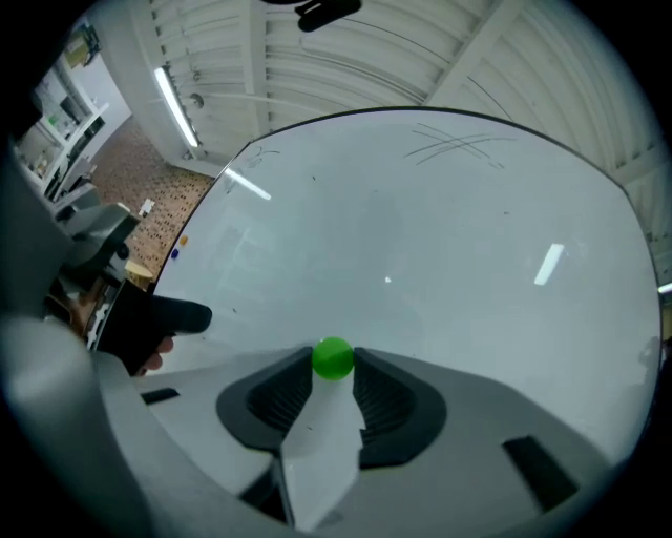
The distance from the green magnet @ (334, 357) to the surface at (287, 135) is 51.3 centimeters.
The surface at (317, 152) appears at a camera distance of 24.8 centimeters.
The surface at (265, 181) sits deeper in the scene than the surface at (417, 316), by 15.5 centimeters.
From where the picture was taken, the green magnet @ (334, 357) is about 10.4 centimeters away.
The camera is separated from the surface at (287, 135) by 35.2 centimeters.
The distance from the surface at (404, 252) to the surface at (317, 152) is 24.2 centimeters.
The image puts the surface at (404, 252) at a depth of 13.3 centimeters.
